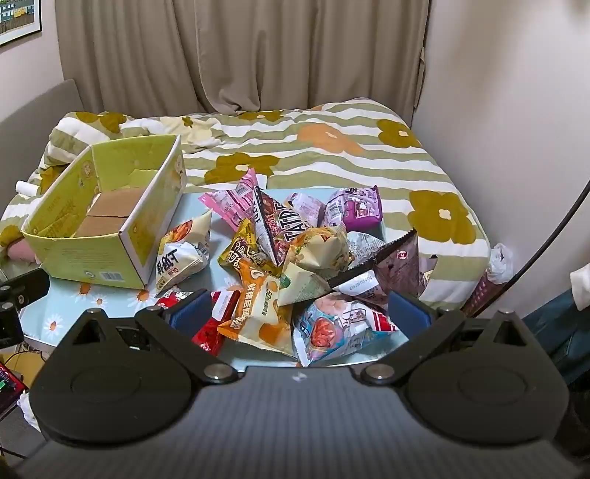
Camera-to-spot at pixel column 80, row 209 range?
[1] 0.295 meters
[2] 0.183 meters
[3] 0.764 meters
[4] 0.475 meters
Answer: [4]
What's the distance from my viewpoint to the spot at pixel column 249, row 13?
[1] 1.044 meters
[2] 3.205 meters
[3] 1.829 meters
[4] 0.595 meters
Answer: [1]
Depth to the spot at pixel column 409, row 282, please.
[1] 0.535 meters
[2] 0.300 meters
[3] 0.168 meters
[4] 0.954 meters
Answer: [2]
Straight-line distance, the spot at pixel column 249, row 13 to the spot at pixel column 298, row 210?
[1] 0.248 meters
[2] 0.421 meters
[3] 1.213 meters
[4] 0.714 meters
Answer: [3]
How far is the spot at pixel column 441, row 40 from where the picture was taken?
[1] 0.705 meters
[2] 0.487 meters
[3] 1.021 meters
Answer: [3]
